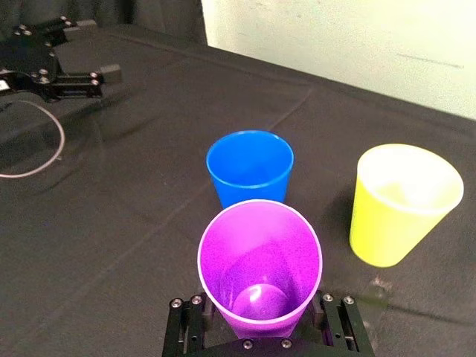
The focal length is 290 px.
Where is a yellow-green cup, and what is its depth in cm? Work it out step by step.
Pixel: (409, 187)
Opposite edges: (350, 238), (435, 154)
Size in the image = √((435 − 350)² + (238 − 154)²) = 120 px
Physical size ≈ 8.7 cm
Depth = focal length × physical size / size in the image = 290 × 8.7 / 120 = 21.0 cm
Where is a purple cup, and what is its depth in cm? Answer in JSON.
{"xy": [260, 256], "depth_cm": 18.4}
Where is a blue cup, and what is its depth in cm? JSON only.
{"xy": [250, 163], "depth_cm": 25.9}
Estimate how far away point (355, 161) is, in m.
0.324
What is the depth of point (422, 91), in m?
0.621
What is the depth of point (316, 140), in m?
0.354
